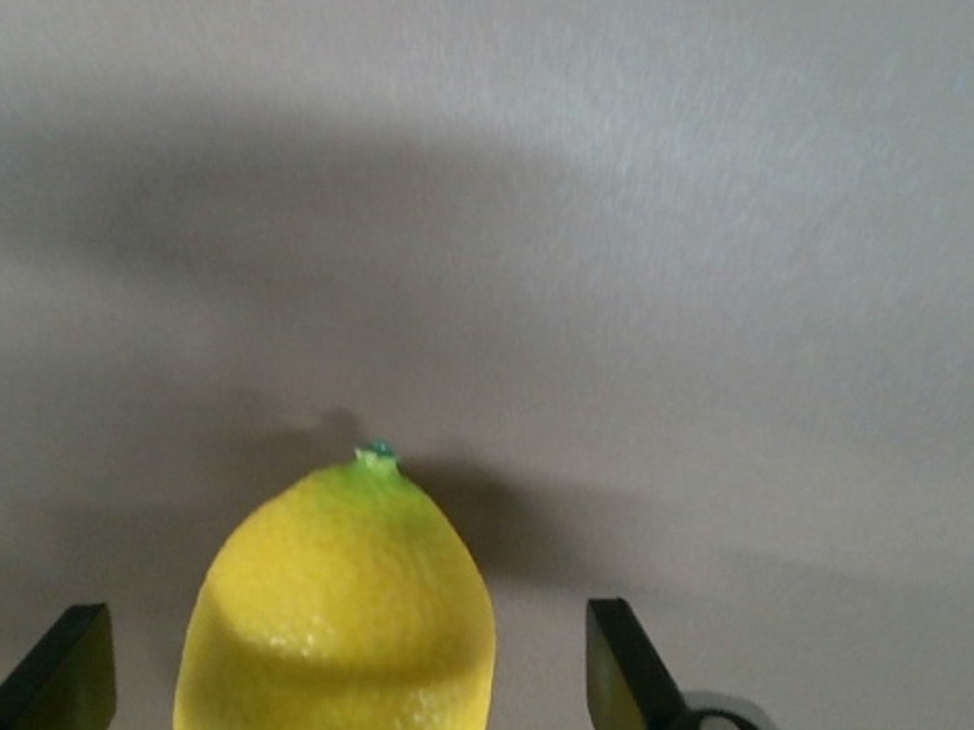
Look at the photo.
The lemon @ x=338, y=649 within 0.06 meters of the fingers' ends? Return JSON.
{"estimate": true}

